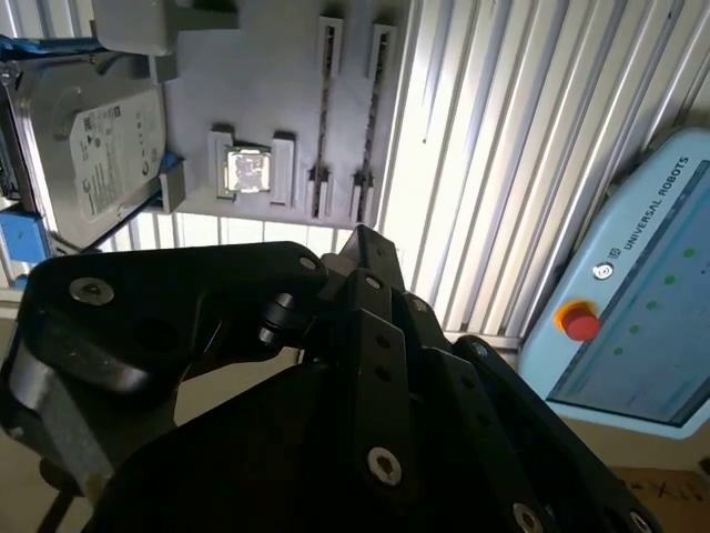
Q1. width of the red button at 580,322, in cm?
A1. 3.1 centimeters

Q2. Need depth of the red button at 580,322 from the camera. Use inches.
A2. 14.6 inches

